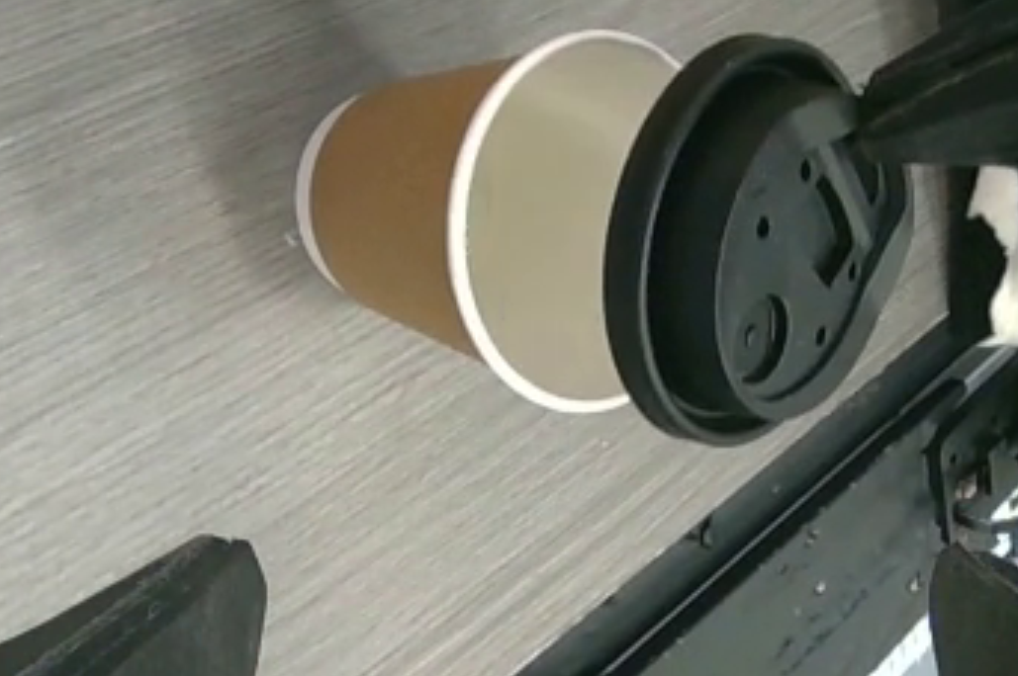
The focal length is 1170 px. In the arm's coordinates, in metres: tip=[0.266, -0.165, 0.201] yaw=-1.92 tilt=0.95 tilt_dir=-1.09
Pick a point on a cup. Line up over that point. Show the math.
Cup: pixel (455, 191)
Spot straight below the gripper: (67, 368)
Gap right in the picture: about 0.050 m
Gap up in the picture: about 0.043 m
Picture right, in the arm's axes = (cos(yaw), sin(yaw)) = (cos(-1.92), sin(-1.92)) = (-0.342, -0.940)
Picture up, in the arm's axes = (-sin(yaw), cos(yaw)) = (0.940, -0.342)
Move = gap right * picture right + gap up * picture up = 0.050 * (-0.342, -0.940) + 0.043 * (0.940, -0.342) = (0.023, -0.062) m
Target = tip + move = (0.266, -0.165) + (0.023, -0.062) = (0.289, -0.227) m
Distance to move = sqrt(0.023^2 + (-0.062)^2) = 0.066 m
Lined up already (within 0.02 m)? 0.066 >= 0.02, so no
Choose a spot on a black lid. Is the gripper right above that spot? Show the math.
Black lid: pixel (758, 238)
Spot straight below the gripper: (67, 368)
Gap right in the picture: about 0.088 m
Gap up in the picture: about 0.034 m
Picture right, in the arm's axes = (cos(yaw), sin(yaw)) = (cos(-1.92), sin(-1.92)) = (-0.342, -0.940)
Picture up, in the arm's axes = (-sin(yaw), cos(yaw)) = (0.940, -0.342)
Move = gap right * picture right + gap up * picture up = 0.088 * (-0.342, -0.940) + 0.034 * (0.940, -0.342) = (0.002, -0.094) m
Target = tip + move = (0.266, -0.165) + (0.002, -0.094) = (0.268, -0.259) m
Distance to move = sqrt(0.002^2 + (-0.094)^2) = 0.094 m
Lined up (within 0.02 m)? 0.094 >= 0.02, so no
